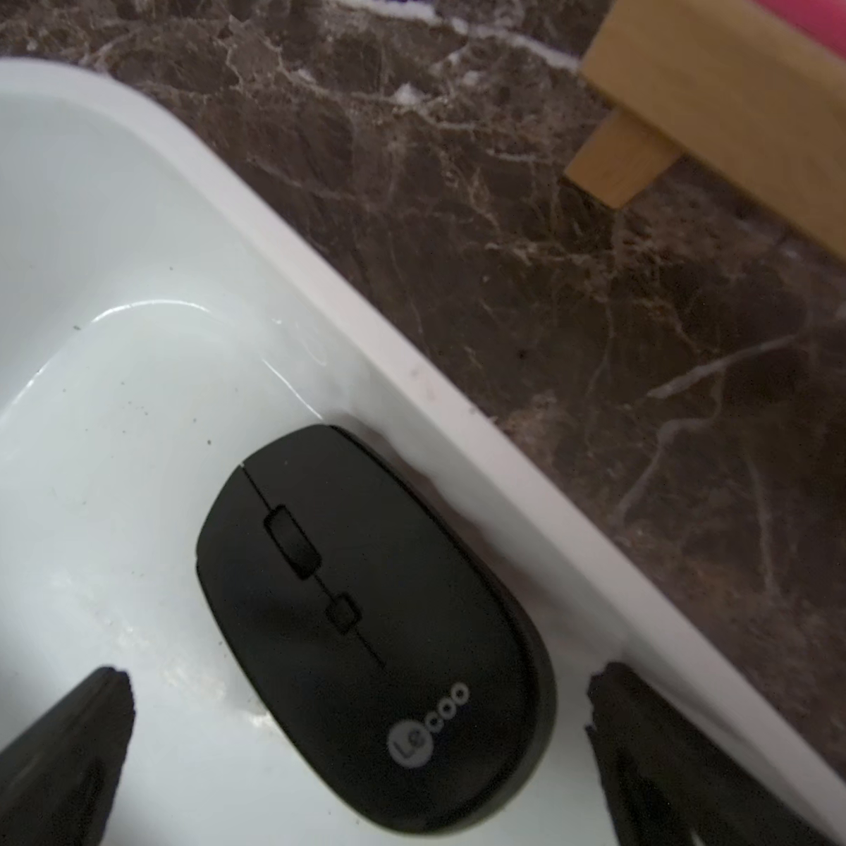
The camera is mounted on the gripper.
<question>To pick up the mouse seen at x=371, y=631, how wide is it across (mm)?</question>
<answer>55mm</answer>
